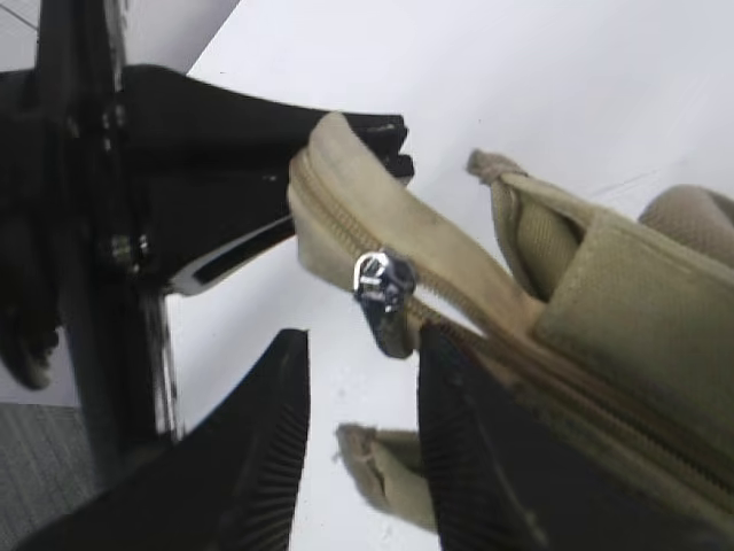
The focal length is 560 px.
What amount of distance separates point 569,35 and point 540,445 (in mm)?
330

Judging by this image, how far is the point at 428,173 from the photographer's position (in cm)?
37.3

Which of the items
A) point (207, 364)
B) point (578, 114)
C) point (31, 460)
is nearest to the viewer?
point (578, 114)

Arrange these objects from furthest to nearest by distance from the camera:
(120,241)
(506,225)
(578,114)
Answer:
(578,114)
(506,225)
(120,241)

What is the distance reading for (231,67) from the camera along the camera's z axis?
0.504 meters

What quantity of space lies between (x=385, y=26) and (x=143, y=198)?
1.114ft

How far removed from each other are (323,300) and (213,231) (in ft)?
0.867

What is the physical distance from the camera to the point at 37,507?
4.090 feet

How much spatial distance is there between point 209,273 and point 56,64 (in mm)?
57

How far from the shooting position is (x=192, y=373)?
17.29 inches

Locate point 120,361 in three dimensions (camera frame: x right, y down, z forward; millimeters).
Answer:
(-56, 24, 127)

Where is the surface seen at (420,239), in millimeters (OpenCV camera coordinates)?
(11, -3, 122)

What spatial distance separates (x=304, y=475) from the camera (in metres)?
0.369

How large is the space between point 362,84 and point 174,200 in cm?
31.5

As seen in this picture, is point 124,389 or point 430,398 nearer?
point 430,398

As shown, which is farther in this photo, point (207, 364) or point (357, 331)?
point (207, 364)

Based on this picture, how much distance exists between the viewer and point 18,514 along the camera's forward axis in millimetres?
1273

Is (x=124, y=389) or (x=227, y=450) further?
(x=124, y=389)

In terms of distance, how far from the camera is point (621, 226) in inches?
4.51

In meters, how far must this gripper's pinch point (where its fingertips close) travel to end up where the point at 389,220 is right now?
0.033

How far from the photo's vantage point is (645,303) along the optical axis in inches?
4.43

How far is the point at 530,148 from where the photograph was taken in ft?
1.121

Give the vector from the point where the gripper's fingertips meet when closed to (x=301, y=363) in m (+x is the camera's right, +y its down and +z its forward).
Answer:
(-0.012, -0.005, -0.015)

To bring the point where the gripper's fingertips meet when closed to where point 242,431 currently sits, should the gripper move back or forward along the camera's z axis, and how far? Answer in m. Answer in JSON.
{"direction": "back", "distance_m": 0.042}

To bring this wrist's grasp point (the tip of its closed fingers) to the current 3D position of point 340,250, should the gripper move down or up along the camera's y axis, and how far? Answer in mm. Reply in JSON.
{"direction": "up", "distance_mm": 26}

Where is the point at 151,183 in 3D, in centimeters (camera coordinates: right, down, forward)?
(-5.0, -1.7, 13.1)
